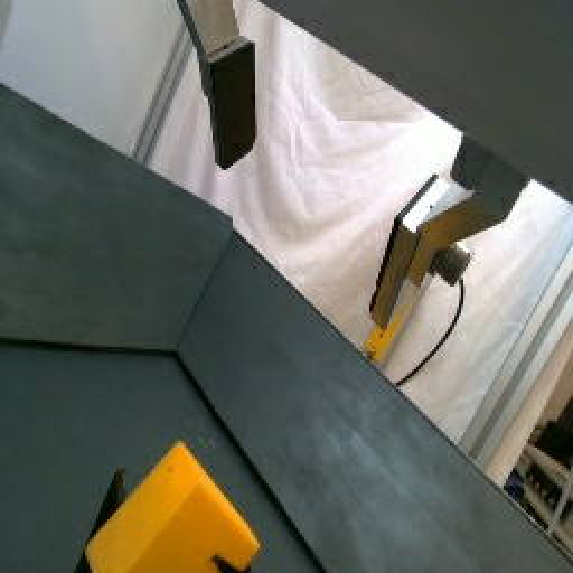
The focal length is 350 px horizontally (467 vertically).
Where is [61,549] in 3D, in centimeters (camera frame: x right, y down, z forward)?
(-15.5, 13.9, 24.6)

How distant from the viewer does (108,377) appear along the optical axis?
408 millimetres

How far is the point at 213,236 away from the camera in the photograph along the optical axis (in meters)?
0.625

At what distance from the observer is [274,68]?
79.3cm

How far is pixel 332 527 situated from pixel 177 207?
0.410m

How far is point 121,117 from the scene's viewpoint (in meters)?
0.967

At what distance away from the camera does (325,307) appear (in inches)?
25.26

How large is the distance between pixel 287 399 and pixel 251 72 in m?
0.378

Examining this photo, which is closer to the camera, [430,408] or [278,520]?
[278,520]

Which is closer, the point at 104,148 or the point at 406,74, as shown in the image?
the point at 406,74

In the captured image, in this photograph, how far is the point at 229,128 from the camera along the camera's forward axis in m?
0.149

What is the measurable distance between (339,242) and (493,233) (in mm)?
249

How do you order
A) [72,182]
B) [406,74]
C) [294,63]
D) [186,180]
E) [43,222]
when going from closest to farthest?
[406,74], [43,222], [72,182], [294,63], [186,180]

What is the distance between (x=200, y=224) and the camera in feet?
1.965

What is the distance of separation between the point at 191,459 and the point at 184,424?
0.912ft

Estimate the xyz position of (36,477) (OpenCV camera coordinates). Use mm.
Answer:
(-190, 111, 272)

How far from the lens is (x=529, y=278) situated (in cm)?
49.9

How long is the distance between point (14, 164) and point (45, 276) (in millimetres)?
94

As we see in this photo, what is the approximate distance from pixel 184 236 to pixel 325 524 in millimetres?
375

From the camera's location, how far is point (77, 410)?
0.344m

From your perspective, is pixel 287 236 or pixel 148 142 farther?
pixel 148 142

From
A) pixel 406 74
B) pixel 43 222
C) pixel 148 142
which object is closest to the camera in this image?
pixel 406 74

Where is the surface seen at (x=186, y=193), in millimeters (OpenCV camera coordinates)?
(-155, -119, 582)
